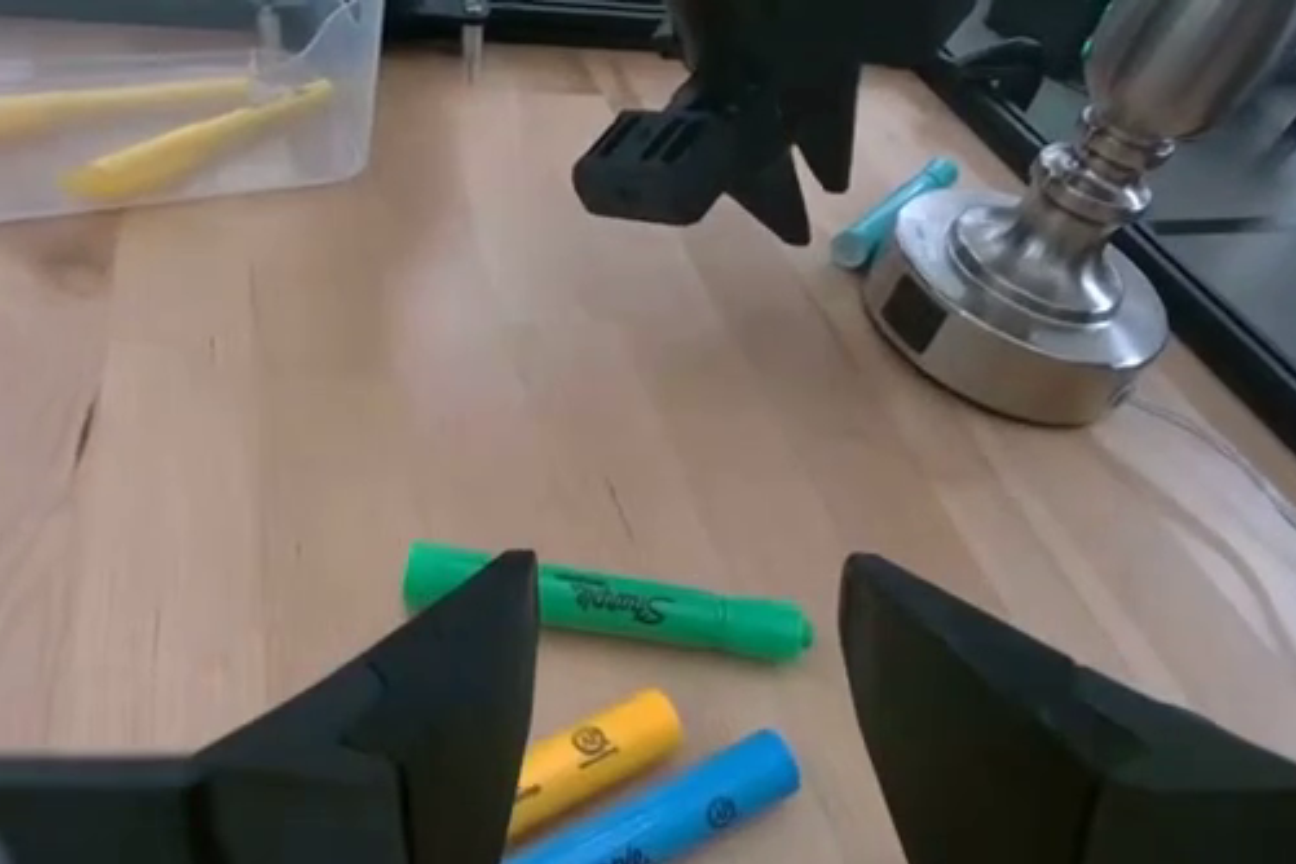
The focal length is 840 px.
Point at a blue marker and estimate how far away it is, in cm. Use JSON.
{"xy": [658, 826], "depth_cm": 20.6}
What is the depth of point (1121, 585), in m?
0.309
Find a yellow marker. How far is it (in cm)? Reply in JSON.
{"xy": [591, 759], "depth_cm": 21.3}
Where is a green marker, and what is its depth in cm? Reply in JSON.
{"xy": [596, 604], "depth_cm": 24.4}
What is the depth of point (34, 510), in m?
0.245
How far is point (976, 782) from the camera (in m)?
0.075
